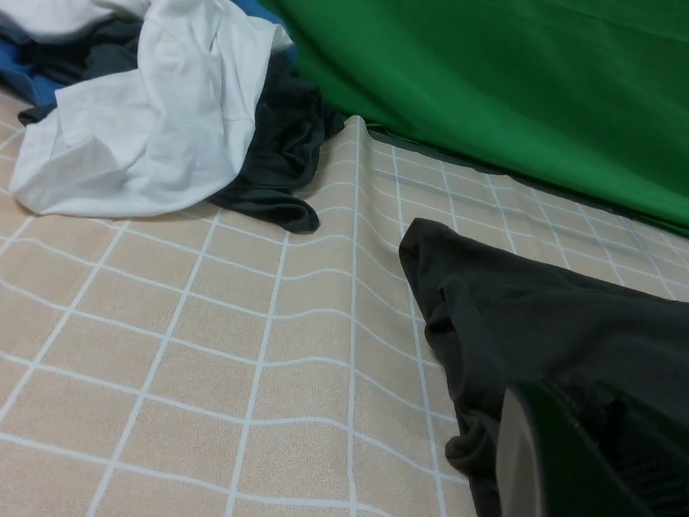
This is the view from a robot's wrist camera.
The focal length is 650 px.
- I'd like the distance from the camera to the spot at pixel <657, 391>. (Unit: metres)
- 0.366 metres
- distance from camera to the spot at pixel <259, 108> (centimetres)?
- 47.3 centimetres
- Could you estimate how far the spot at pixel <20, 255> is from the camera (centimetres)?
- 32.7 centimetres
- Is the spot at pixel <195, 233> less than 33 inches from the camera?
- yes
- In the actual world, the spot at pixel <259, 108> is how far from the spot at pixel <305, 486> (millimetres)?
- 295 millimetres
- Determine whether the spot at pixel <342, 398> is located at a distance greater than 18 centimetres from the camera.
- yes
